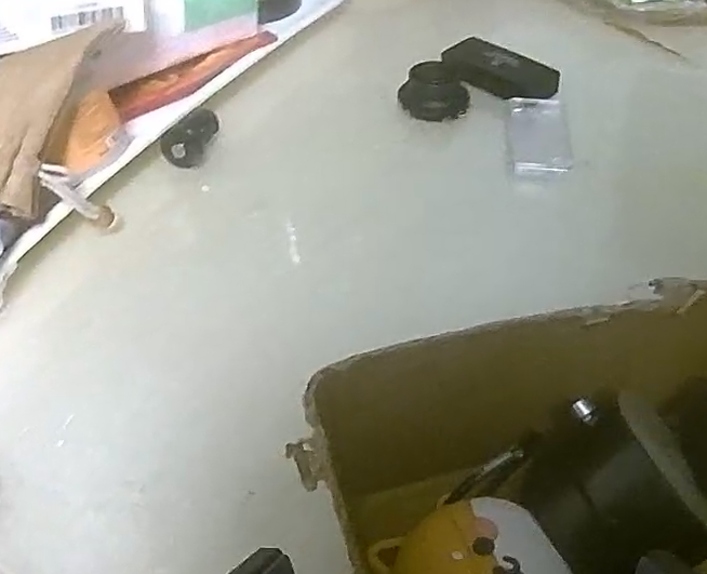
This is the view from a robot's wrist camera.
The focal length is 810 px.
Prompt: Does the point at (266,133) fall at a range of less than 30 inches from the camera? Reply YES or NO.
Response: YES

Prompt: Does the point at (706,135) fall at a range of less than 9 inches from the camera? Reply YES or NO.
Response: NO

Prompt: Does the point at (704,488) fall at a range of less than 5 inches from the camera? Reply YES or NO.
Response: NO

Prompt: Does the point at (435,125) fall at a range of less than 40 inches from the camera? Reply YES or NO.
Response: YES

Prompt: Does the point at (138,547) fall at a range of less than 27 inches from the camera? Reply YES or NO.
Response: YES

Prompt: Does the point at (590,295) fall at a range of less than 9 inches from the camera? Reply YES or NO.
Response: NO

